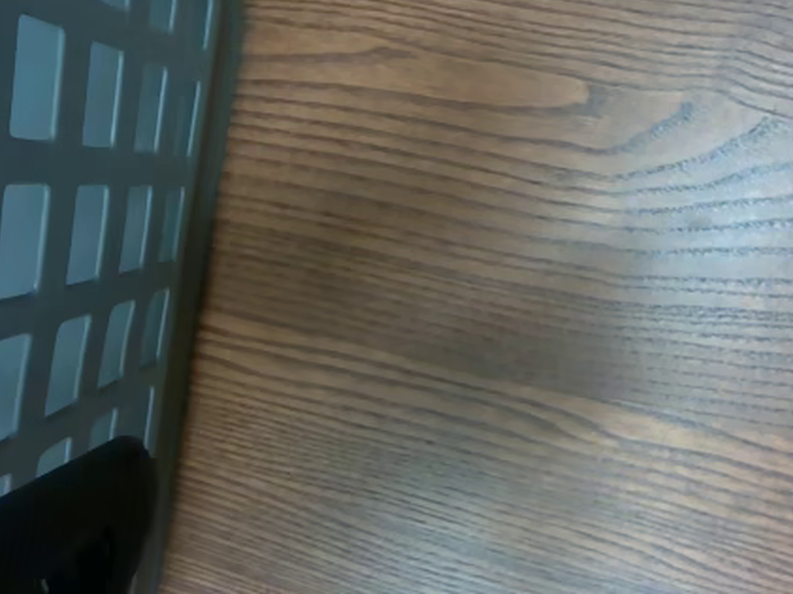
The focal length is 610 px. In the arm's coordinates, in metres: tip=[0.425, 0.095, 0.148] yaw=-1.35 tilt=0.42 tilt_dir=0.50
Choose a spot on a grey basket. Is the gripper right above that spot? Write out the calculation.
Grey basket: at (49, 36)
Going straight down, the gripper lands at: (517, 319)
Gap right in the picture ~ -0.101 m
Gap up in the picture ~ 0.080 m
Picture right, in the arm's axes = (cos(yaw), sin(yaw)) = (cos(-1.35), sin(-1.35)) = (0.219, -0.976)
Picture up, in the arm's axes = (-sin(yaw), cos(yaw)) = (0.976, 0.219)
Move = gap right * picture right + gap up * picture up = -0.101 * (0.219, -0.976) + 0.080 * (0.976, 0.219) = (0.056, 0.116) m
Target = tip + move = (0.425, 0.095) + (0.056, 0.116) = (0.481, 0.211) m
Distance to move = sqrt(0.056**2 + 0.116**2) = 0.129 m
Lined up (within 0.02 m)? 0.129 >= 0.02, so no
